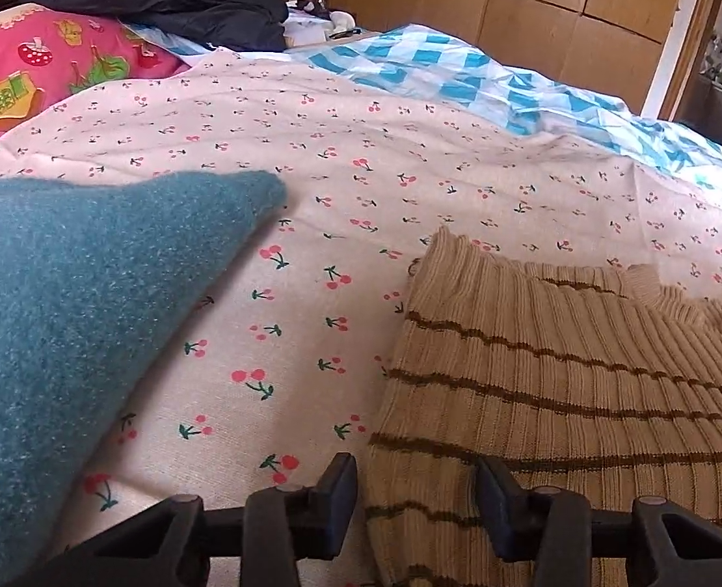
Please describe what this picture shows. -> A black gripper is positioned over a cherry-print fabric surface on which lie a tan ribbed knit item with brown stripes and a fuzzy teal item, with a blue-and-white checked cloth and a pink patterned fabric behind them.
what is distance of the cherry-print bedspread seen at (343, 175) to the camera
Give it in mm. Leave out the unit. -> 357
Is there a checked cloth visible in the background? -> Yes, a checked cloth is visible in the background.
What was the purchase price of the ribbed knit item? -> The photo cannot show that.
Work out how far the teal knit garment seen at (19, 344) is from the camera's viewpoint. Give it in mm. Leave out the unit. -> 118
